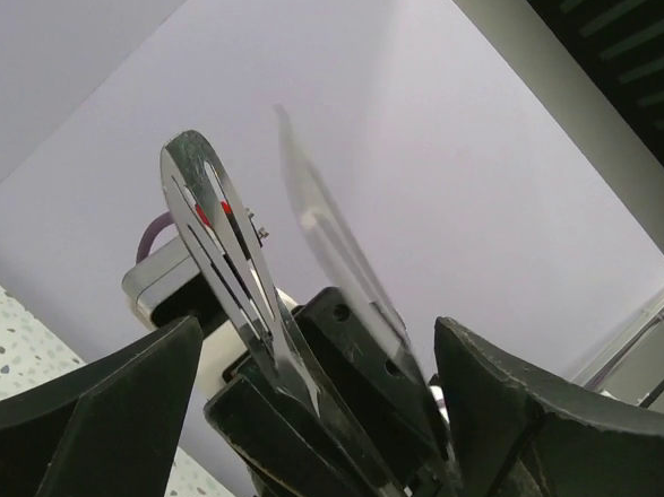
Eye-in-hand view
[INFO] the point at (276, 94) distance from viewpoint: 790mm
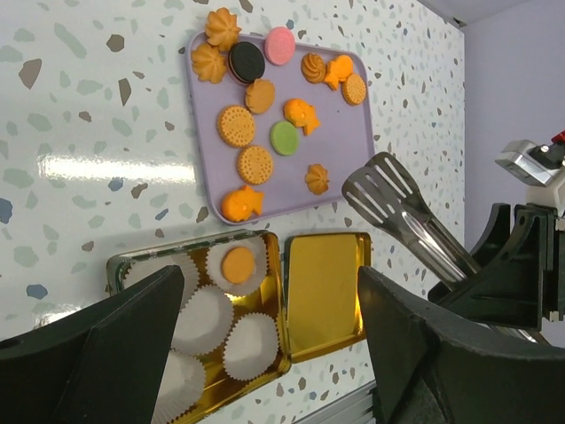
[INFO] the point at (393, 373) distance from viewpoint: 101mm
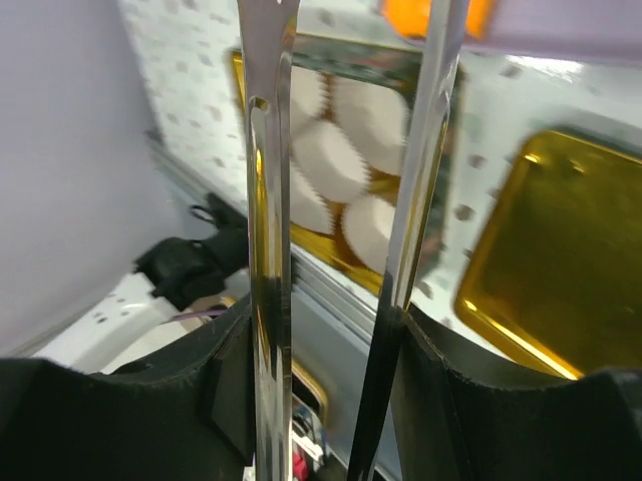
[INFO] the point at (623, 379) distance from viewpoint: 33mm
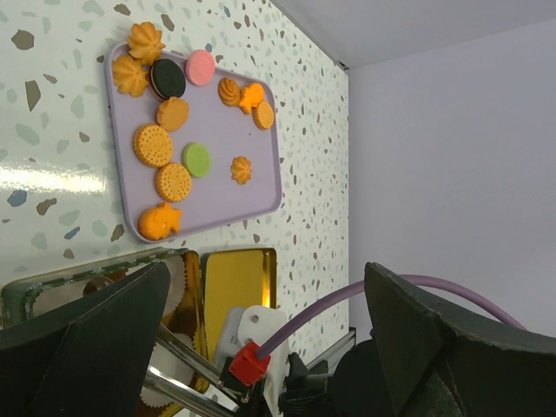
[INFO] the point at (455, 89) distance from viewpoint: 822mm
